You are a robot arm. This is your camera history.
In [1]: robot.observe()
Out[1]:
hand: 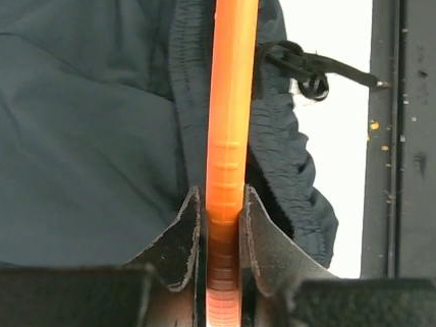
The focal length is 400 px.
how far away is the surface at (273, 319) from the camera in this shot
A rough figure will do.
about 46 millimetres
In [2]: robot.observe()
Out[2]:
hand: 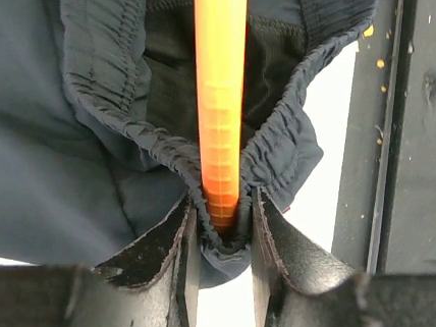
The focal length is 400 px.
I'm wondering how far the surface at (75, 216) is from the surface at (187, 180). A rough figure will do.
about 69 millimetres
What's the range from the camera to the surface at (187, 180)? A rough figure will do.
about 135 millimetres
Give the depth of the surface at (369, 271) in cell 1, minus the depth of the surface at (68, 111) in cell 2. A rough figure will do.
137 millimetres
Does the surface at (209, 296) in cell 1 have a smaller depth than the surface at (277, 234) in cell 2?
no
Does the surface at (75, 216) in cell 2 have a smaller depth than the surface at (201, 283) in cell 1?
no
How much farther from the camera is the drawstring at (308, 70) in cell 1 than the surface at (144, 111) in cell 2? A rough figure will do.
117 millimetres
